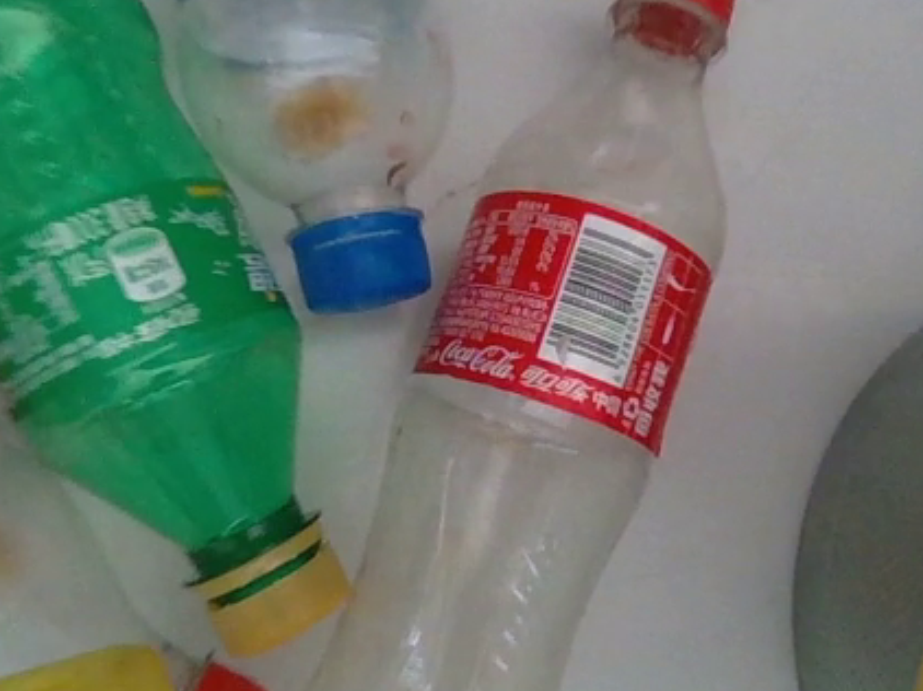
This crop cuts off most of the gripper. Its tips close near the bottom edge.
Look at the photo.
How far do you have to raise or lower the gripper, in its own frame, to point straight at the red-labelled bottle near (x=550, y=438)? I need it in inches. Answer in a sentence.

The up/down move of the end effector in its own frame that lines it up with the red-labelled bottle near (x=550, y=438) is 0.8 inches down.

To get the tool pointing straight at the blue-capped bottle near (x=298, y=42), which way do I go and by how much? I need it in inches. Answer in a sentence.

Along its own axes, the gripper should go toward the blue-capped bottle near (x=298, y=42) by 2.1 inches left and 2.2 inches up.

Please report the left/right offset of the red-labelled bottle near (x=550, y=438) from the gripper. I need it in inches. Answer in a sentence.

Measured left/right from the fingertips, the red-labelled bottle near (x=550, y=438) sits 0.1 inches right.

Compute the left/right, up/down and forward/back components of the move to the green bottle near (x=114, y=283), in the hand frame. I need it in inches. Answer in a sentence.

The fingertips will meet the green bottle near (x=114, y=283) after a gripper-frame move of 3.1 inches left, 0.7 inches up and 3.2 inches forward.

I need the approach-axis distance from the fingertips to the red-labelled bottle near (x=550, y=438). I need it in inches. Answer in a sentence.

The fingertips would come level with the red-labelled bottle near (x=550, y=438) after a forward move of 3.5 inches.

